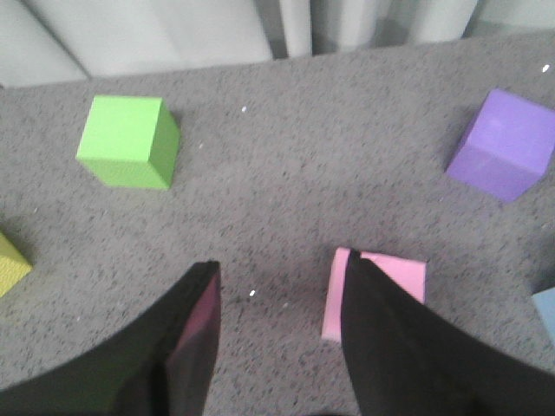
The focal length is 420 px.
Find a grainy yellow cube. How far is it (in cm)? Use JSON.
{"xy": [14, 266], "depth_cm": 35.3}
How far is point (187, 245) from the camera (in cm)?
37.4
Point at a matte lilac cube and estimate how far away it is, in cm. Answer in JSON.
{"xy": [501, 158], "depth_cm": 32.6}
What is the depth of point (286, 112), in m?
0.422
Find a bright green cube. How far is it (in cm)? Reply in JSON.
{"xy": [130, 140], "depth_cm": 34.9}
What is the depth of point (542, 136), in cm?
32.9
